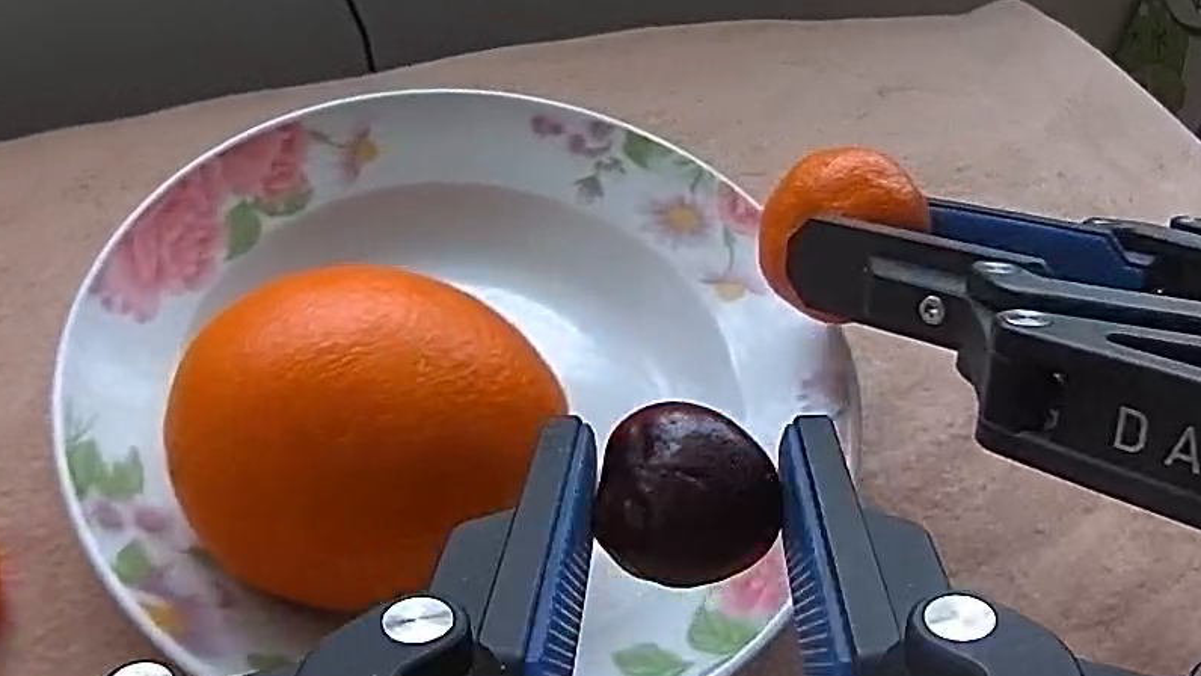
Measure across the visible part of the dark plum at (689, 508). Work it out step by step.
Physical size ≈ 2.3 cm
Edge pixels: (675, 587), (707, 408)
Apparent size = √((707 − 675)² + (587 − 408)²) = 182 px
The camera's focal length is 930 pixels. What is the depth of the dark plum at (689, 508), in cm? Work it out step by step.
Depth = focal length × physical size / apparent size = 930 × 2.3 / 182 = 11.8 cm
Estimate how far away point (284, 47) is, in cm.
43.2
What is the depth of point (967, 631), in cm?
7.6
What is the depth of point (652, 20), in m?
0.541
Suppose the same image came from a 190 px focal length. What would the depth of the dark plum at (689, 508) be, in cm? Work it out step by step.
Depth = focal length × physical size / apparent size = 190 × 2.3 / 182 = 2.4 cm
